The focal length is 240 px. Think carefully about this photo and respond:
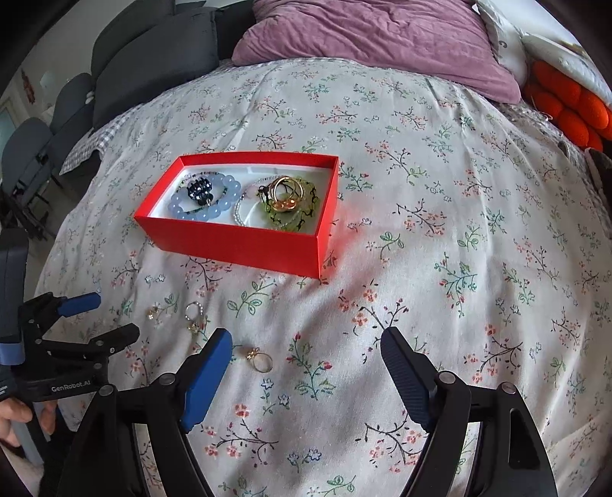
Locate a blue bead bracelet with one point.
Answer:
(207, 203)

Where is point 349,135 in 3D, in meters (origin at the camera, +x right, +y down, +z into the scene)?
(0.056, -0.178, 0.275)

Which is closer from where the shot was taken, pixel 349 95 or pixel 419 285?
pixel 419 285

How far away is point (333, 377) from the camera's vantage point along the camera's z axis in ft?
0.504

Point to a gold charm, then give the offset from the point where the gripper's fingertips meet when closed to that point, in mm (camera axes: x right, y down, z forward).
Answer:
(194, 315), offset (-100, 5, 59)

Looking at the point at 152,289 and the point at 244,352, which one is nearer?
the point at 244,352

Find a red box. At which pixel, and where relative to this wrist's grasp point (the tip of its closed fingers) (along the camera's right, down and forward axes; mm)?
(233,245), offset (-58, -55, 49)

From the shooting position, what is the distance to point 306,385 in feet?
0.503

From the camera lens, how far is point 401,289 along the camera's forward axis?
0.581 ft

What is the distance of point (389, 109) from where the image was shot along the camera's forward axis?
0.292 m

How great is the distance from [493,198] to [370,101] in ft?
0.785

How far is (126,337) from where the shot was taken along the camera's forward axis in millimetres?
152

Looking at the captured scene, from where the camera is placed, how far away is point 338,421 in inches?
5.33

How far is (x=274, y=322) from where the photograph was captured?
0.596 feet

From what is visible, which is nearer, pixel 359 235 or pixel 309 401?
pixel 309 401

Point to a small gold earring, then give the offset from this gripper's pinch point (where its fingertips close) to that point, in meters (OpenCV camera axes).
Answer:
(153, 312), offset (-0.150, 0.006, 0.063)

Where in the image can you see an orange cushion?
(572,103)

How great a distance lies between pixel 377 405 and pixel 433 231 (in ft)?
0.529

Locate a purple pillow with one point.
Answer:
(375, 42)

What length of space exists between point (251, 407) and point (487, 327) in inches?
8.06

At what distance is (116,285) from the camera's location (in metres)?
0.206

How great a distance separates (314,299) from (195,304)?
106mm

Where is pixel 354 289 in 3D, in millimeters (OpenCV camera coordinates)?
(37, 16, 182)
